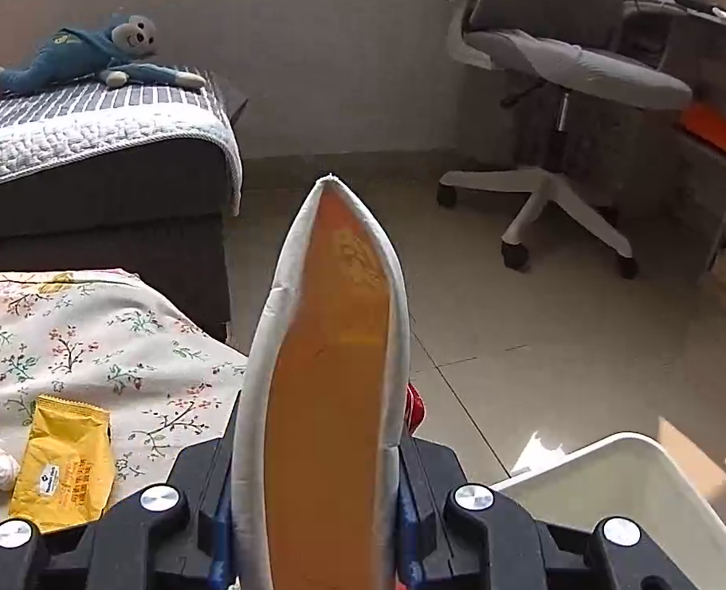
Question: Could you estimate how far the snack bag at (327, 395) is from the camera? Measure in centimetres.
Answer: 8.7 cm

Question: How far off is the bin at (669, 474) from whoever took this picture? Measure in centimetres.
Answer: 33.7 cm

Question: Find the distance between the ottoman at (88, 173) and the camera. Measure in centimetres.
Answer: 53.9 cm

Question: Work out how far the yellow wrapper at (64, 464) is from the camera's viewpoint. Measure in centimetres.
Answer: 28.1 cm

